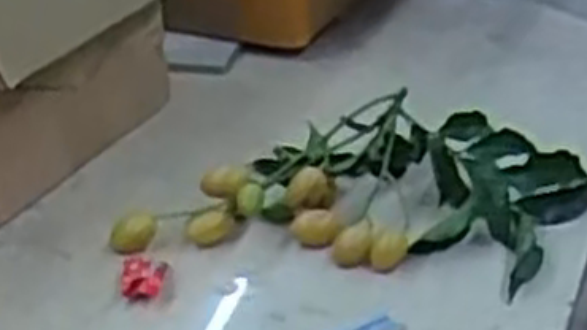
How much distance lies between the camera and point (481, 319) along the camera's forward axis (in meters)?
0.65

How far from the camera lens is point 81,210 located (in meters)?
0.77

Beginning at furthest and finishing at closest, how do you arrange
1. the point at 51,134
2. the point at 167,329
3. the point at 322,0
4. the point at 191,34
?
the point at 322,0 → the point at 191,34 → the point at 51,134 → the point at 167,329

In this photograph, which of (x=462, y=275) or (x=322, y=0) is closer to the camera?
(x=462, y=275)

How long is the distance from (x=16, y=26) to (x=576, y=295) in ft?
1.39

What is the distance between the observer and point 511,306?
65.5 cm

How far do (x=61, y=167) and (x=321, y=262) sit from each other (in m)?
0.21

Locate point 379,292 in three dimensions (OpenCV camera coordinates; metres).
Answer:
(0.048, 0.072, 0.666)

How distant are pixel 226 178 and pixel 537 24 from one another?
0.36 meters

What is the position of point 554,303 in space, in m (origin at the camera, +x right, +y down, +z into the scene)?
(0.144, 0.077, 0.660)

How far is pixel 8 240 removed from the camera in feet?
2.42

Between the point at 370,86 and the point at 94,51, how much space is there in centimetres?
23.7

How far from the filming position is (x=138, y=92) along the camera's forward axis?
2.809 ft

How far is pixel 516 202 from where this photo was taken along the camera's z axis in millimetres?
714

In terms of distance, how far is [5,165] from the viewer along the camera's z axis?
734 millimetres

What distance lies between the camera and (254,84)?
3.010 ft

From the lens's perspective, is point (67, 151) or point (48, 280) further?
point (67, 151)

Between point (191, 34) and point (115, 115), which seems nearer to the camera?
point (115, 115)

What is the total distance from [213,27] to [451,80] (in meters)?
0.21

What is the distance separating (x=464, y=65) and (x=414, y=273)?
11.11 inches

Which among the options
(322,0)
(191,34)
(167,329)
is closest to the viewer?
(167,329)

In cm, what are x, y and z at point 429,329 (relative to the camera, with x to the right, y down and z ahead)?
(7.2, 8.8, 63.6)

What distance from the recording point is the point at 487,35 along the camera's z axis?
952mm
